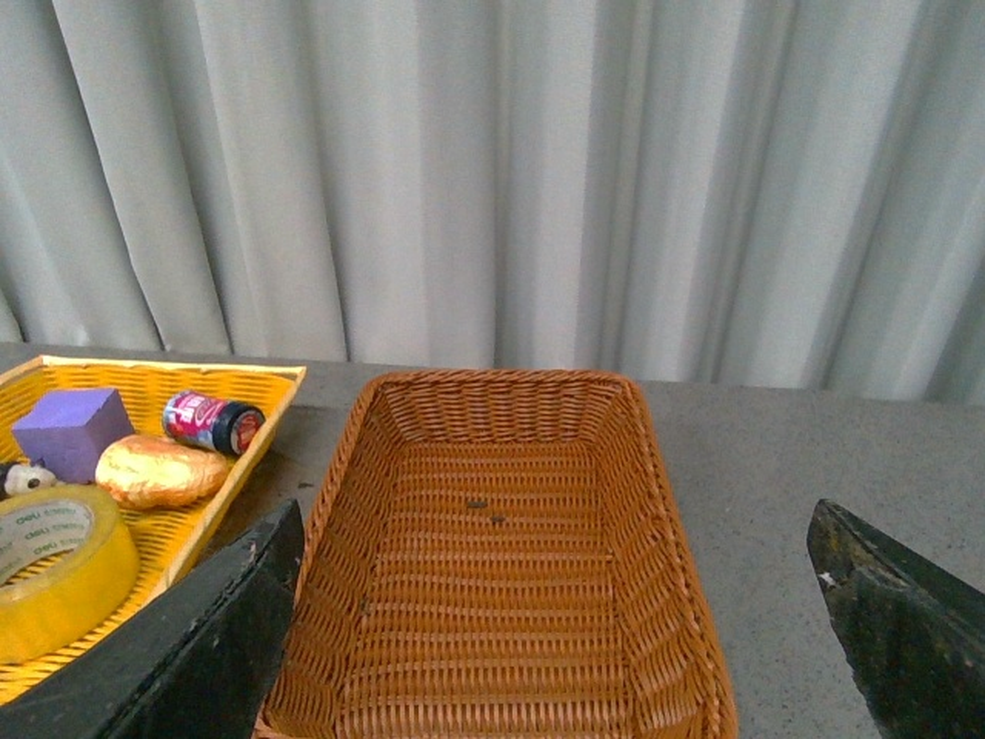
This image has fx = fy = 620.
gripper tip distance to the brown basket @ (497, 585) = 34.8 centimeters.
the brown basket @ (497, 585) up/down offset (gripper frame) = 26.9 centimeters down.
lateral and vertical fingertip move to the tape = 28.1 centimeters left, 24.2 centimeters down.
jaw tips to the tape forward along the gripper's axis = 17.7 centimeters.
